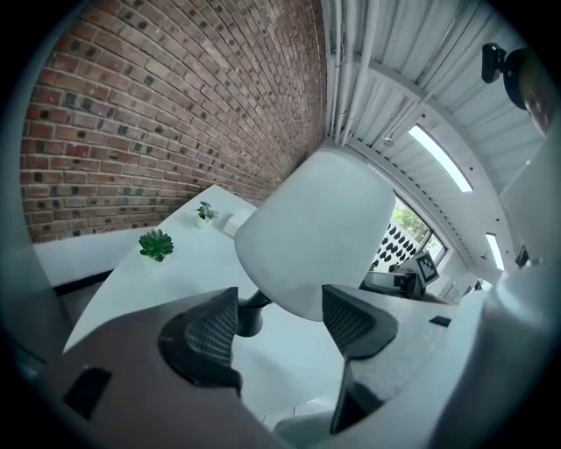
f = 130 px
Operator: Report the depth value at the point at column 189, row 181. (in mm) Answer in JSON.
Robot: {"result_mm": 797}
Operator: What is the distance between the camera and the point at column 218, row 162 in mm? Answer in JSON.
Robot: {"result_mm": 919}
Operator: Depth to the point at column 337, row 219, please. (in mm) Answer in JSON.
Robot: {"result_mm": 123}
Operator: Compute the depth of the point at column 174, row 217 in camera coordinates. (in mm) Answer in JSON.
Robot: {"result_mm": 398}
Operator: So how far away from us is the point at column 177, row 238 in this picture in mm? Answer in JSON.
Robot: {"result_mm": 340}
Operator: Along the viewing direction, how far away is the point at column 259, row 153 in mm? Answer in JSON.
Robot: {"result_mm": 1263}
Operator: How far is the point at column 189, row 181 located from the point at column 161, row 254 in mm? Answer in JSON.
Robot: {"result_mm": 800}
